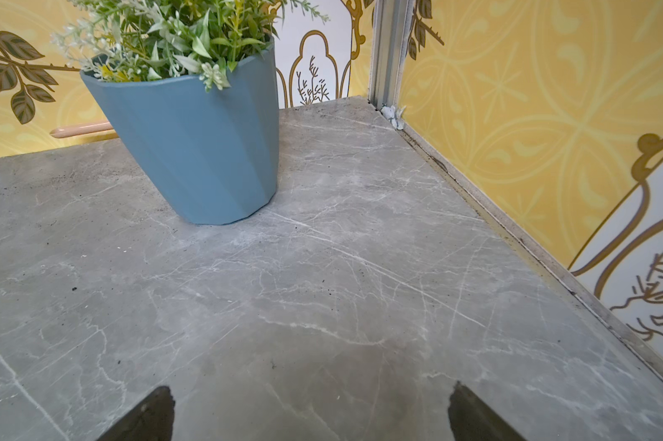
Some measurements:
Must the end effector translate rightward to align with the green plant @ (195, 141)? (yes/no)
No
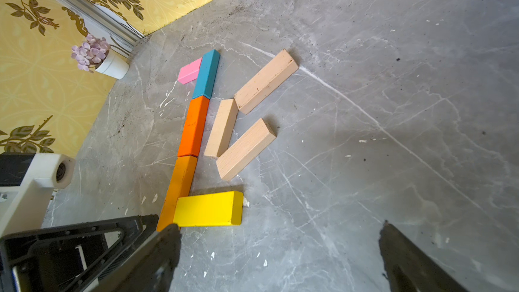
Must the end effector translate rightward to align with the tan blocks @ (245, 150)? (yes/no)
No
